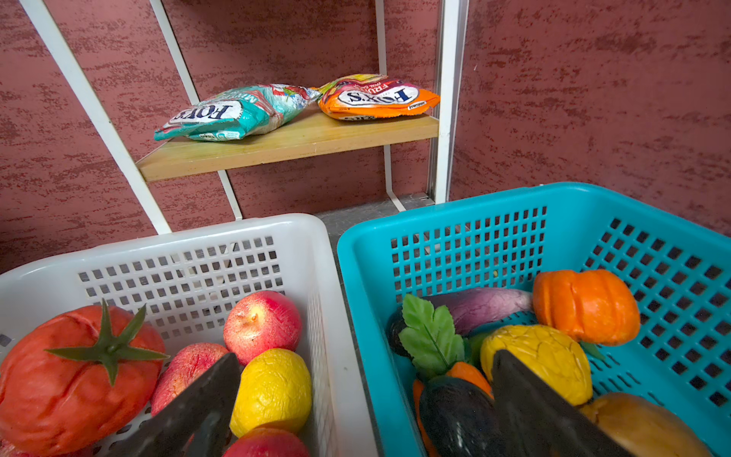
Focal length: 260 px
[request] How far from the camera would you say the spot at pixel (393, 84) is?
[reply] about 31.1 centimeters
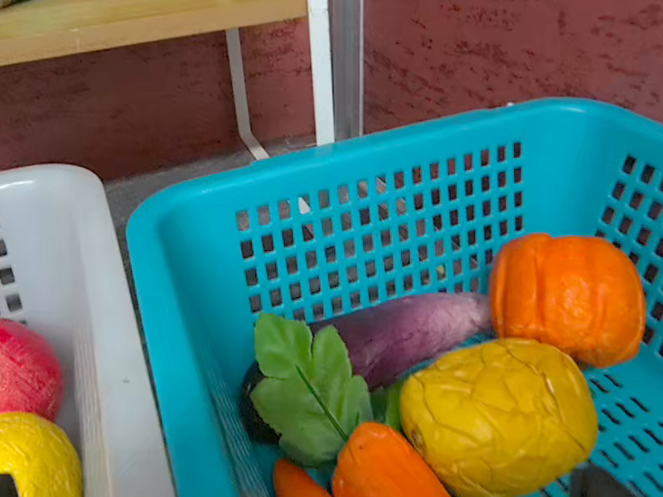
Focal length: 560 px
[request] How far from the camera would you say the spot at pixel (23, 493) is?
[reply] about 19.2 centimeters
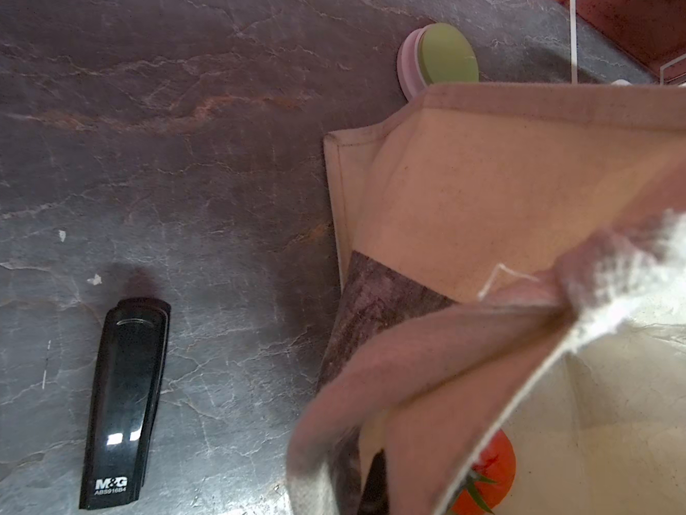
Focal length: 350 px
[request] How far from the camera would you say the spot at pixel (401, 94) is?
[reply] about 34.1 centimeters
